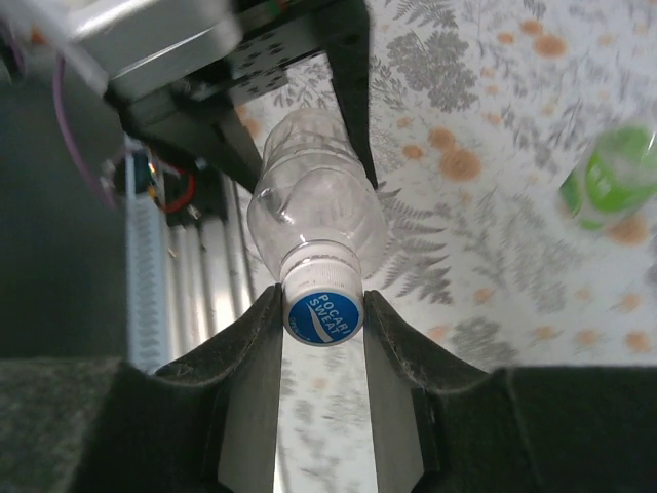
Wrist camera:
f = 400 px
The cap at (321, 308) has a depth from the camera of 0.137 metres.
Relative to the camera, pixel (113, 219) sits at a depth of 0.481 metres.
Relative to the camera, pixel (542, 175) sits at a depth of 0.437 metres.
Measured point to point, the cap at (321, 308) and pixel (317, 214) are 0.047 metres apart.
Of pixel (175, 341) and pixel (568, 97), nearest the camera position is pixel (175, 341).
The camera depth at pixel (176, 252) is 0.451 metres.
The camera is separated from pixel (552, 312) by 0.376 metres.
